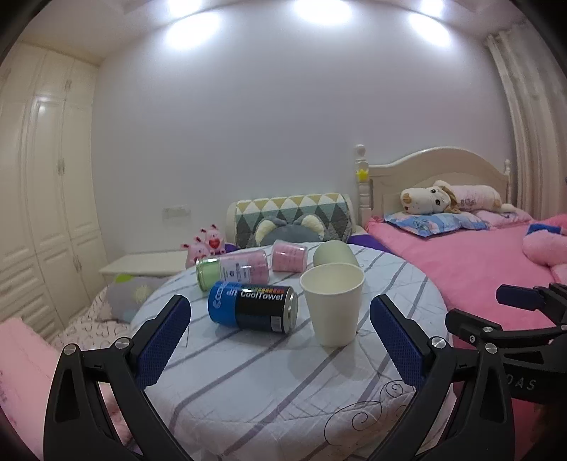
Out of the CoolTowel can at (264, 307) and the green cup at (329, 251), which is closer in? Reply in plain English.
Measured from the camera, the closer of the CoolTowel can at (264, 307) and the green cup at (329, 251) is the CoolTowel can.
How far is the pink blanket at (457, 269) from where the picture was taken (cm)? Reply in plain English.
From the viewpoint of this photo, the pink blanket at (457, 269) is 59.3 centimetres away.
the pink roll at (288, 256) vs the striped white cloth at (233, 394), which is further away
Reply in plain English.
Of the pink roll at (288, 256) and the striped white cloth at (233, 394), the camera is farther from the pink roll.
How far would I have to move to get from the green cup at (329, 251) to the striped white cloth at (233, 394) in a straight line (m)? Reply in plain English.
The vector from the green cup at (329, 251) to the striped white cloth at (233, 394) has a length of 0.264 metres.
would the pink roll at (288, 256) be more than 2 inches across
yep
